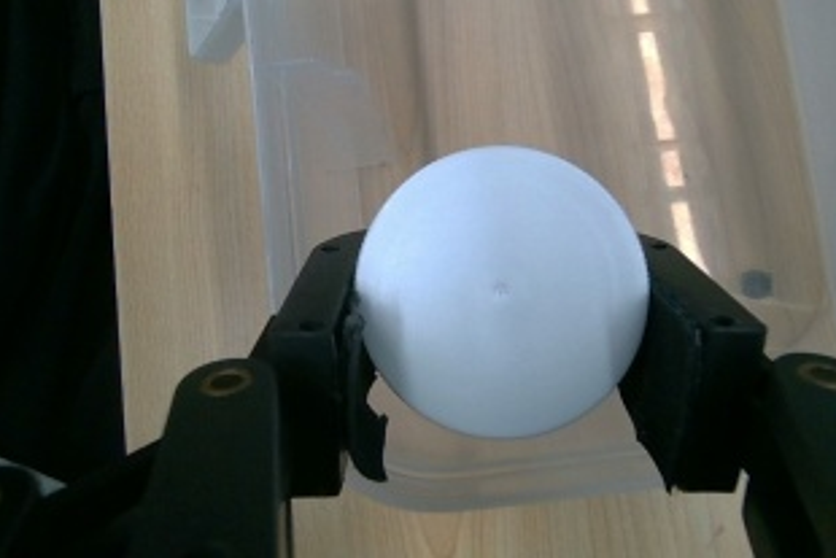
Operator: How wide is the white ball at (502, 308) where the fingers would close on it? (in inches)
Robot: About 1.7 inches.
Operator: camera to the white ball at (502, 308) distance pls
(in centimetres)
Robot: About 8.2 centimetres.
